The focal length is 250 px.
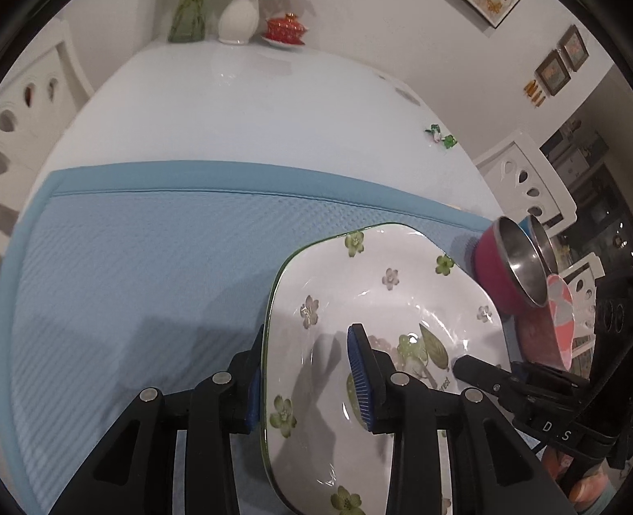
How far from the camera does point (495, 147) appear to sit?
641 mm

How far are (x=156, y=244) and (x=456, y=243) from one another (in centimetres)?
29.8

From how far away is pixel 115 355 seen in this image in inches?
3.99

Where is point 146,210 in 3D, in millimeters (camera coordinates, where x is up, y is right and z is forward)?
(35, -122, 148)

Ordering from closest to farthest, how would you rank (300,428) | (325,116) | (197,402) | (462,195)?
(197,402)
(300,428)
(325,116)
(462,195)

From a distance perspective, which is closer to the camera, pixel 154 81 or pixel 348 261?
pixel 348 261

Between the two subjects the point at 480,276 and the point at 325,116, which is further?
the point at 325,116

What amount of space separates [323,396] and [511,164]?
0.900m

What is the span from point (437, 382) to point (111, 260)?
237 mm

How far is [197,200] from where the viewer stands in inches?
6.60

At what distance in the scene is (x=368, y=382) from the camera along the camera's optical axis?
0.076m

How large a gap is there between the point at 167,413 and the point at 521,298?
28.9 centimetres

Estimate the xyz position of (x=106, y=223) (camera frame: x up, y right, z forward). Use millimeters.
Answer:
(26, -149, 131)

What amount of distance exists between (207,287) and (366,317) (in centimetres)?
10.0

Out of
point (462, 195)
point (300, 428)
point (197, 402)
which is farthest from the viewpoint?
point (462, 195)

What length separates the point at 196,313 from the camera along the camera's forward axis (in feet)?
0.438

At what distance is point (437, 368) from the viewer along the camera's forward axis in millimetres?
150

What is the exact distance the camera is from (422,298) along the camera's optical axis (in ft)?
0.556

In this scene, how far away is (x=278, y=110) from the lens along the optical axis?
0.921ft

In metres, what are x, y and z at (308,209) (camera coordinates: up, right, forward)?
(0.039, -0.006, 0.201)

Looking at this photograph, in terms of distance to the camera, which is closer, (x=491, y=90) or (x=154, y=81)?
(x=154, y=81)

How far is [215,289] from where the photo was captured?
144 mm
